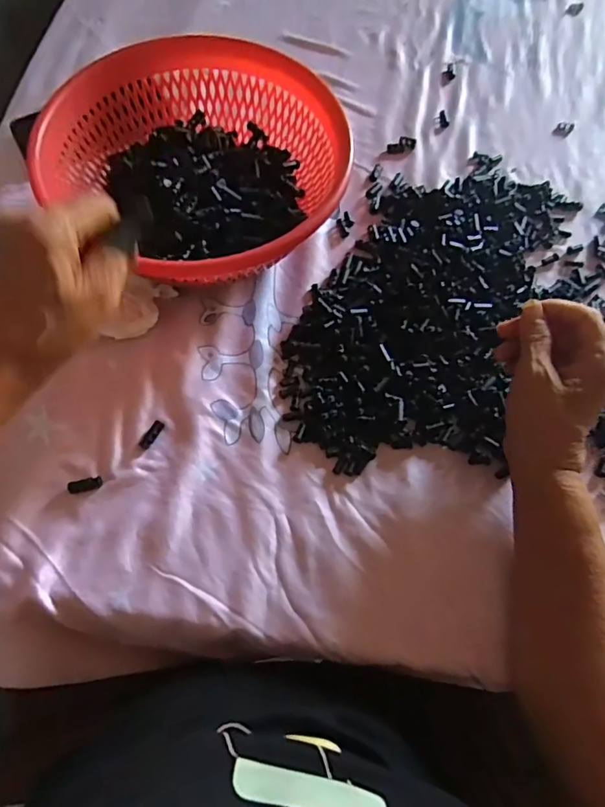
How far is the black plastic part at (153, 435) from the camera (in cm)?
42.6
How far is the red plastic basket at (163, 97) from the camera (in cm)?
46.8
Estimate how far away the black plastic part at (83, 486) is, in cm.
40.9
